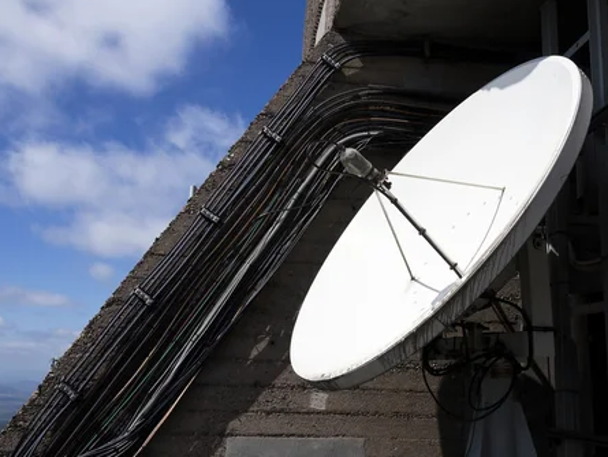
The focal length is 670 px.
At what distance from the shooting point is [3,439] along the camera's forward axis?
3.08 m

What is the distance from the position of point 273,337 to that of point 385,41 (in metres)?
1.77

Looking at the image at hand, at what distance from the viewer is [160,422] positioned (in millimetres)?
3214

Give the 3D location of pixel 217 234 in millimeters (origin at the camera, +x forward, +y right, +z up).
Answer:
(3433, -438, -31)

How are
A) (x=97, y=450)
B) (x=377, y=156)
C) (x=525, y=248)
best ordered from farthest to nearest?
1. (x=377, y=156)
2. (x=97, y=450)
3. (x=525, y=248)

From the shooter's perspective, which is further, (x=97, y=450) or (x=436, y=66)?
(x=436, y=66)

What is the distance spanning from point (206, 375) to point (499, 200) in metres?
1.88

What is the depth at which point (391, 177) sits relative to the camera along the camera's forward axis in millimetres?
2862

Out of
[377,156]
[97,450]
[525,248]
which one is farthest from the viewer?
[377,156]

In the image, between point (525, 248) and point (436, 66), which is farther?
point (436, 66)

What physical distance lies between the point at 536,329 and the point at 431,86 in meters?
1.91

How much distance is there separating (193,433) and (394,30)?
2391mm

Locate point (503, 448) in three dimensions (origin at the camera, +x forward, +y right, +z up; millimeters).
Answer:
(2311, 701, -771)

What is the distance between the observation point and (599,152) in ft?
8.50

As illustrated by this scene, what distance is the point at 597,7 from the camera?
2600 millimetres

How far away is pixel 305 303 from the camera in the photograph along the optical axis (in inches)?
109

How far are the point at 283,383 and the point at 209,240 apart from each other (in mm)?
811

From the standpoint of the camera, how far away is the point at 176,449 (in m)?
3.24

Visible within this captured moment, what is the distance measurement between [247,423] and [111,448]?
0.64 meters

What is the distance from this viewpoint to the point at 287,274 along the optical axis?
3.48 meters

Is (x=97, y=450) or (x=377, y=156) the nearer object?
(x=97, y=450)

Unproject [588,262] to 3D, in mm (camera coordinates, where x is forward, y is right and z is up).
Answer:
(2664, 1160, -137)

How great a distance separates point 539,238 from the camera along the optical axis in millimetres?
2346
